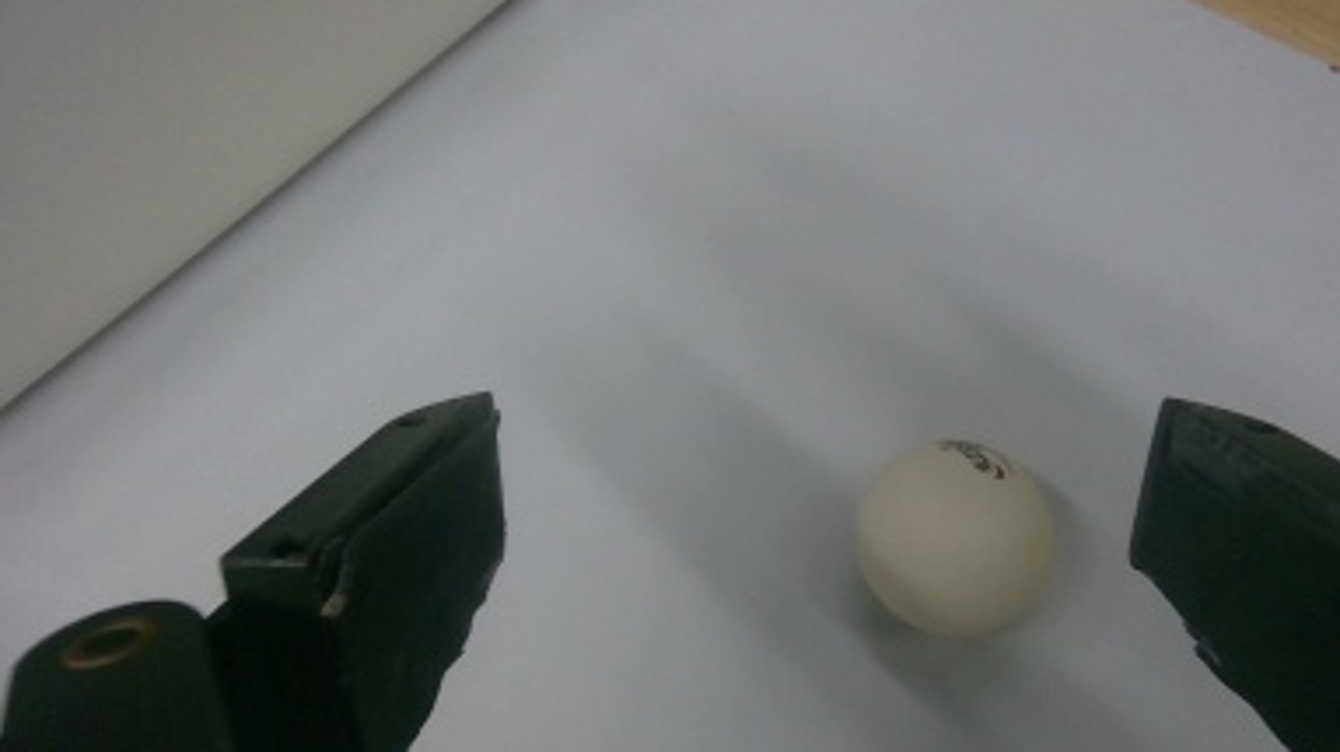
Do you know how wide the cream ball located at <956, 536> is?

39mm

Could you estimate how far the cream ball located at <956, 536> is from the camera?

143mm

